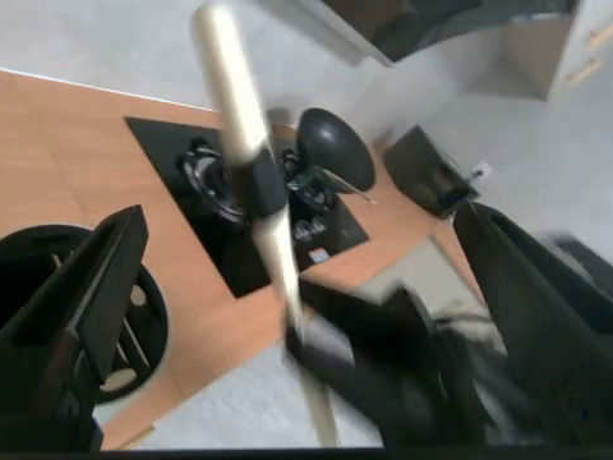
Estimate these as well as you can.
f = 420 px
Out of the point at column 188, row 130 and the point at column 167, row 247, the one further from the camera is the point at column 188, row 130.
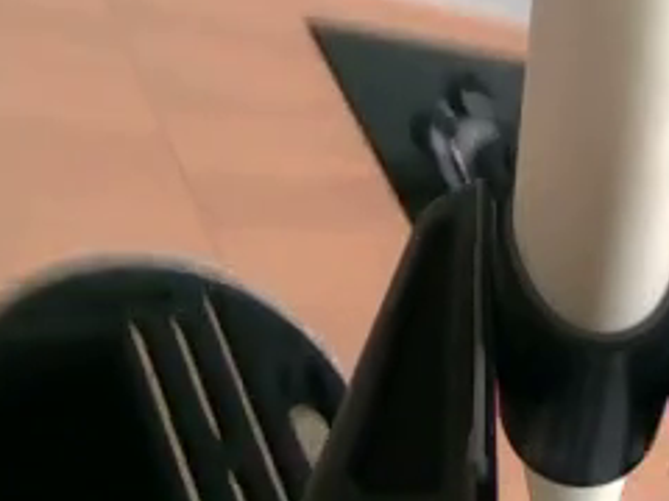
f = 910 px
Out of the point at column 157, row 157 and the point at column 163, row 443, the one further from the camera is the point at column 157, row 157.
